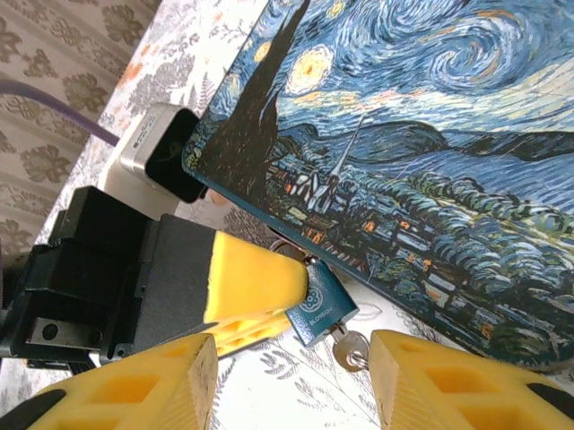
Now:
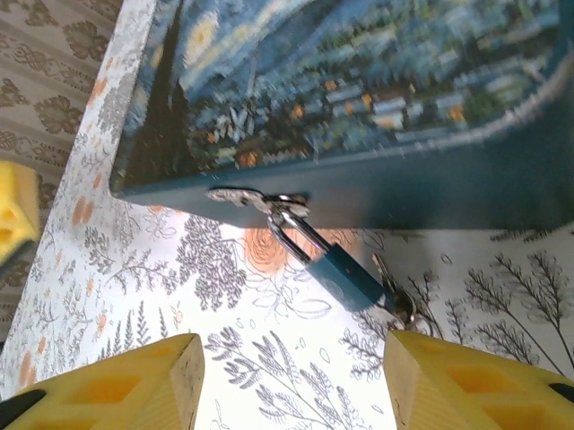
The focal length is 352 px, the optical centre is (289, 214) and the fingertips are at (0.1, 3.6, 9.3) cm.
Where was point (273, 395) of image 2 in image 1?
[313, 388]
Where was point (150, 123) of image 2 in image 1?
[236, 123]
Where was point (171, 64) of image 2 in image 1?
[274, 76]
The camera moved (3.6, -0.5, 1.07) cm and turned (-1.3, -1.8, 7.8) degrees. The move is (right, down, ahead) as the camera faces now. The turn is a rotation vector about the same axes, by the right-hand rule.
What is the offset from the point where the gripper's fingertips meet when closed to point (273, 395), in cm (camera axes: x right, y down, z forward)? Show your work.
Same point in image 1: (313, 388)
Lens distortion: small
Corrected for the turn = (313, 388) rotated by (1.3, 1.8, -7.8) degrees = (347, 373)
Shift in x = 347 - 273 = 74 px
Pixels from centre = 347 - 289 = 58 px
Depth = (focal length · move right - pixels from centre · move ahead) / shift = (352 · 3.6 - 58 · 1.07) / 74 = (1267.2 - 62.06) / 74 = 1205.14 / 74 = 16.3 cm
Right of the camera = (x - centre x) · depth / focal length = (273 - 289) · 16.3 / 352 = -0.7 cm
Down from the camera = (y - centre y) · depth / focal length = (395 - 214) · 16.3 / 352 = 8.4 cm
Offset = (right, down, depth) - fingertips = (-0.7, 8.4, 16.3) - (0.1, 3.6, 9.3) = (-0.8, 4.8, 7.0) cm
Between the fingers? no
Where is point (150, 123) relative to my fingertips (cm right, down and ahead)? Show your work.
Same point in image 1: (236, 123)
Lens distortion: small
Corrected for the turn = (236, 123) rotated by (1.3, 1.8, -7.8) degrees = (235, 122)
Shift in x = 235 - 150 = 85 px
Pixels from centre = 235 - 289 = -54 px
Depth = (focal length · move right - pixels from centre · move ahead) / shift = (352 · 3.6 - (-54) · 1.07) / 85 = (1267.2 - (-57.78)) / 85 = 1324.98 / 85 = 15.6 cm
Right of the camera = (x - centre x) · depth / focal length = (150 - 289) · 15.6 / 352 = -6.2 cm
Down from the camera = (y - centre y) · depth / focal length = (123 - 214) · 15.6 / 352 = -4.0 cm
Offset = (right, down, depth) - fingertips = (-6.2, -4.0, 15.6) - (0.1, 3.6, 9.3) = (-6.3, -7.6, 6.3) cm
Between the fingers? no
